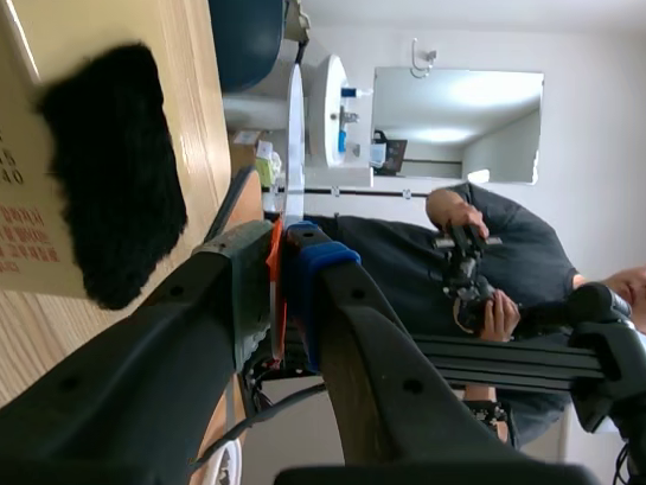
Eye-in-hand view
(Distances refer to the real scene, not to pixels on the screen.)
For the log: distance between the spot at column 210, row 466 and the spot at column 517, row 97? No need to be exact.

283 cm.

Estimate depth: the spot at column 517, row 97. No need to be exact.

283 cm.

Is the spot at column 327, row 20 nearer to the camera than the spot at column 210, row 466, or the other way round?

The spot at column 210, row 466.

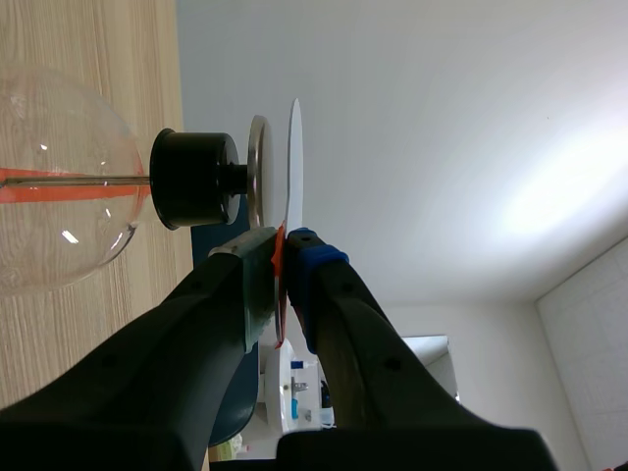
For the log: distance between the spot at column 219, row 137 and the spot at column 600, row 136? No need to be exact.

178 cm.

Estimate depth: the spot at column 600, row 136. No need to be exact.

147 cm.

Is the spot at column 394, row 113 nearer to the camera than the spot at column 53, row 290, or the other way round?

The spot at column 53, row 290.

